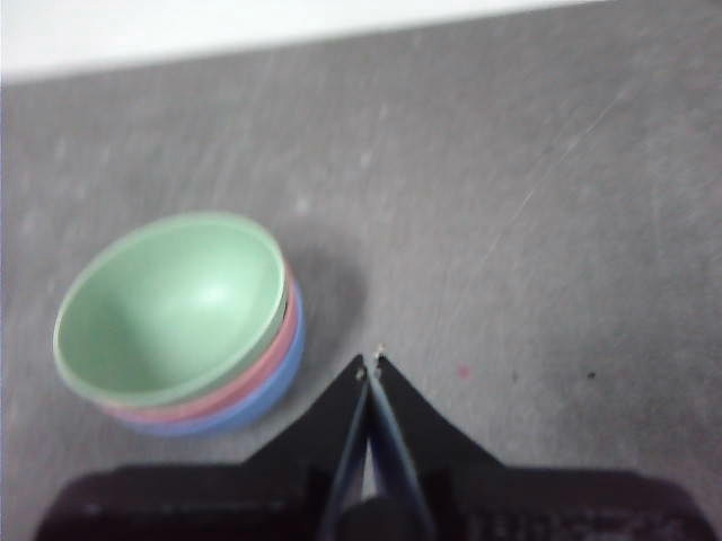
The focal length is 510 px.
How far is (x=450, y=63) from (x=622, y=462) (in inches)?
18.88

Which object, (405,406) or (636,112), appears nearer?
(405,406)

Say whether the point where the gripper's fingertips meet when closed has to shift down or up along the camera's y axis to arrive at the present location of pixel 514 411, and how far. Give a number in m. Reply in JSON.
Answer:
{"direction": "down", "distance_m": 0.074}

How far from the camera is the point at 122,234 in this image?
20.83 inches

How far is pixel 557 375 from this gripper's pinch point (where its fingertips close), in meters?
0.274

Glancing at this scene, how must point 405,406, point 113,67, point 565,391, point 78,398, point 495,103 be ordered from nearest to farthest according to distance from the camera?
1. point 405,406
2. point 565,391
3. point 78,398
4. point 495,103
5. point 113,67

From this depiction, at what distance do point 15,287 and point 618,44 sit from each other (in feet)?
2.305

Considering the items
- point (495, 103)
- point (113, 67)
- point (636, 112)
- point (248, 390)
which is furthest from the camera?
point (113, 67)

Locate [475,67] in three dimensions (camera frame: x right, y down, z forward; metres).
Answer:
(0.126, -0.241, 0.609)

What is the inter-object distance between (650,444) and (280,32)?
2.194ft

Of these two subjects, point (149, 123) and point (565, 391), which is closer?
point (565, 391)

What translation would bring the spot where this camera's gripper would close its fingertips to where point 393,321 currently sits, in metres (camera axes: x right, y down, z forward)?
(0.019, 0.018, 0.282)

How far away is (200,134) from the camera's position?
0.615m

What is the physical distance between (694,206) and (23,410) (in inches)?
23.15

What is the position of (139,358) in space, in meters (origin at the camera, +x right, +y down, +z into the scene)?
(-0.173, 0.068, 0.383)

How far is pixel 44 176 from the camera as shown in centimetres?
61.4

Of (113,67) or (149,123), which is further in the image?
(113,67)

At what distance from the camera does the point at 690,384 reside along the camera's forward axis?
34.8cm

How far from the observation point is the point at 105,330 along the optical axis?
36.2cm

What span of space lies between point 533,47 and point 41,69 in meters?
0.727

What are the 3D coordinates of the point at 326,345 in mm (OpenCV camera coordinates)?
(-35, 63, 413)

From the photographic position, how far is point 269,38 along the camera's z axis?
0.729 meters

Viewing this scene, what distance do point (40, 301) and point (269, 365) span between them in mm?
311

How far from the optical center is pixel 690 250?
410 millimetres

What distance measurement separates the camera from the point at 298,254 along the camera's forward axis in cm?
47.7

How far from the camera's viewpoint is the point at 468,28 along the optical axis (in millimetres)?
661

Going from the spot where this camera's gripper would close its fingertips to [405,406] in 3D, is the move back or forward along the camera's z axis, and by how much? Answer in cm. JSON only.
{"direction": "back", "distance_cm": 3.4}
